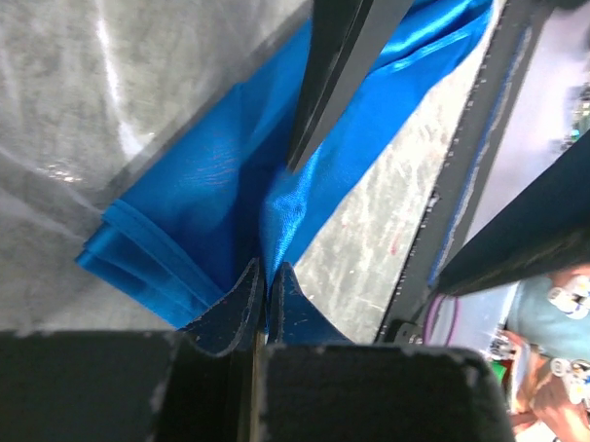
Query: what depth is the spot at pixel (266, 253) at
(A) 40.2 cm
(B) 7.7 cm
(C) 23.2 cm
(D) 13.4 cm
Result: D
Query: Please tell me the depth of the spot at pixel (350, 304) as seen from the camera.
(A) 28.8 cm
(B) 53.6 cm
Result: A
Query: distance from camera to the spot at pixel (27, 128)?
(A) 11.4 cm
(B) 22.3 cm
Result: A
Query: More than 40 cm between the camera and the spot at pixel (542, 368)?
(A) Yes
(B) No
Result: A
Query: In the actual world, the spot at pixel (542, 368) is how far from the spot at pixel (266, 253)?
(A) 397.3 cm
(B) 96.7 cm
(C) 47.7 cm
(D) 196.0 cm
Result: B
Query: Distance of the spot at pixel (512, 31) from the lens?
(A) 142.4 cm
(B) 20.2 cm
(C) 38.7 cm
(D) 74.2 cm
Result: C
